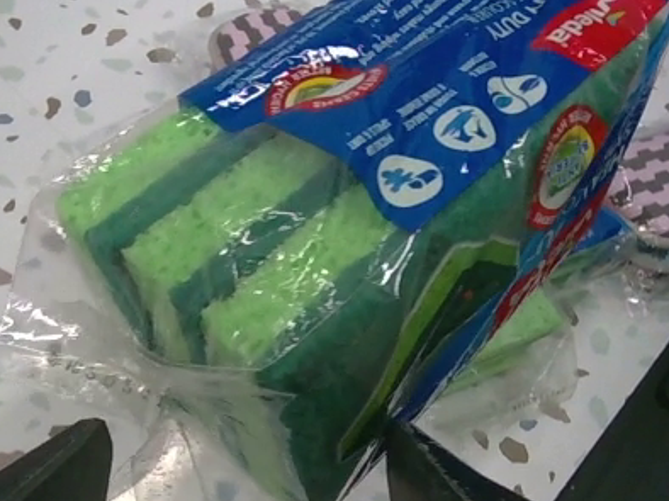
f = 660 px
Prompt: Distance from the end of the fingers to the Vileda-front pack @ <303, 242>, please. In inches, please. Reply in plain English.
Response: Distance from the claw tips to the Vileda-front pack @ <303, 242> is estimated at 2.2 in.

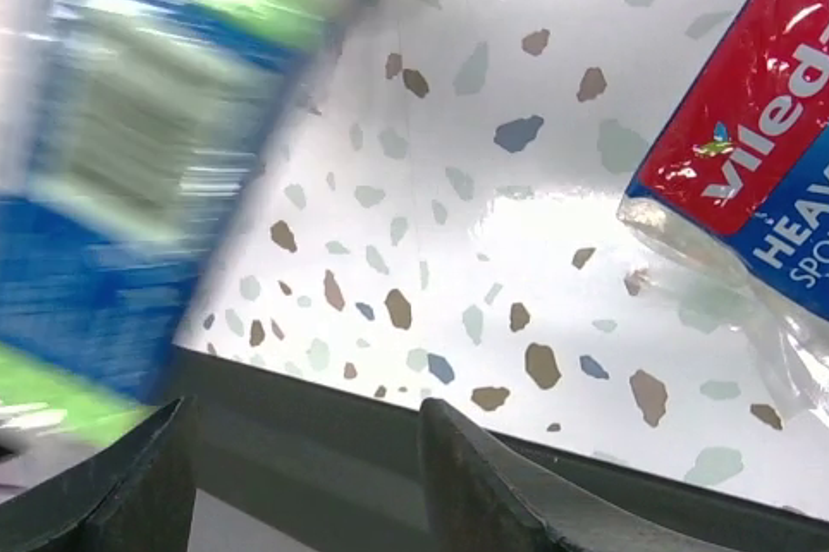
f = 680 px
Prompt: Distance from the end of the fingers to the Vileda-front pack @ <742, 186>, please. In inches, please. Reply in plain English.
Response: Distance from the claw tips to the Vileda-front pack @ <742, 186> is estimated at 4.0 in.

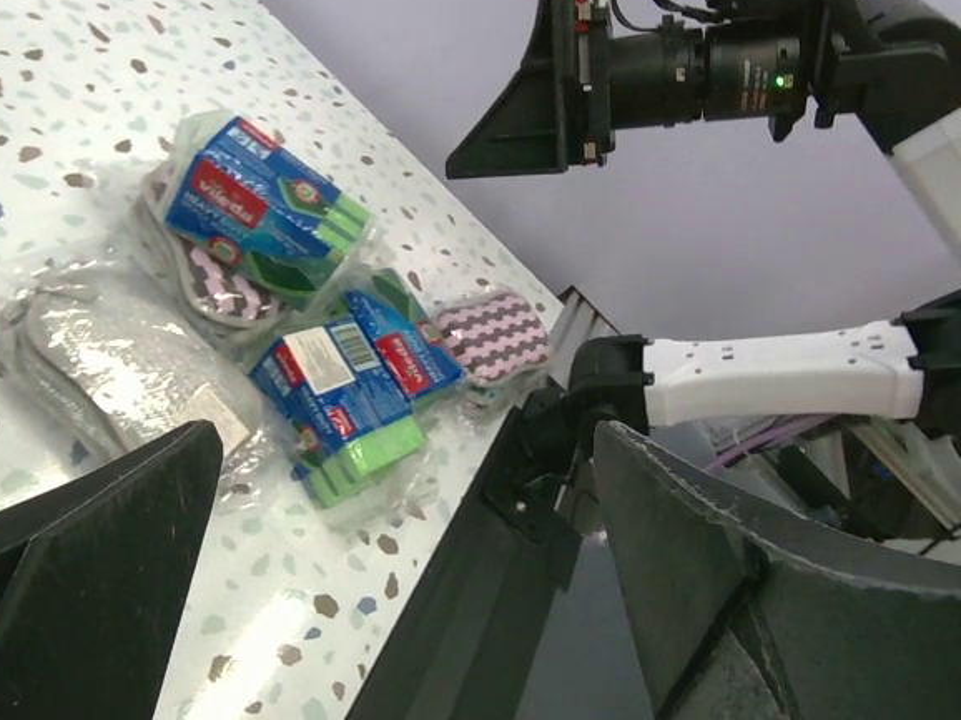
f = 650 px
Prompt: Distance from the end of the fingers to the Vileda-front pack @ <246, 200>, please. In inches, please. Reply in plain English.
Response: Distance from the claw tips to the Vileda-front pack @ <246, 200> is estimated at 12.6 in.

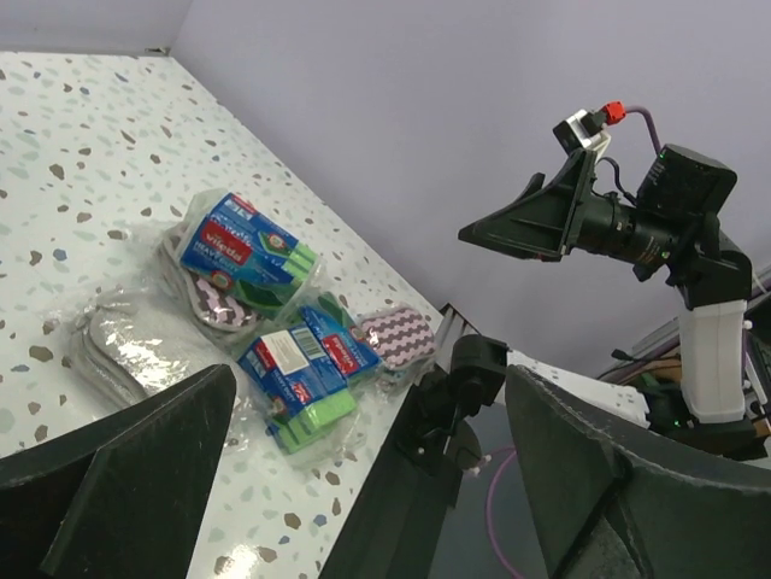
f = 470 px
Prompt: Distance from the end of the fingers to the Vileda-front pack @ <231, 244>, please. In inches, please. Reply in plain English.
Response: Distance from the claw tips to the Vileda-front pack @ <231, 244> is estimated at 14.3 in.

